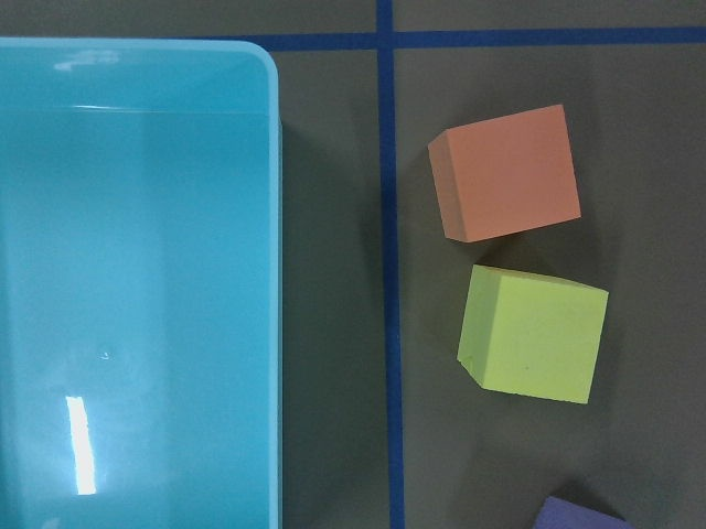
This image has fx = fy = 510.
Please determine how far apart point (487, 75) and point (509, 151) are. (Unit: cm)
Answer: Close to 7.9 centimetres.
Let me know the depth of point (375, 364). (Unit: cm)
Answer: Looks like 33.9 centimetres.
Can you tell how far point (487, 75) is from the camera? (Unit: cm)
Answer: 32.1 centimetres.
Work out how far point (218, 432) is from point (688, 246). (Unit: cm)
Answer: Straight line: 33.3 centimetres.
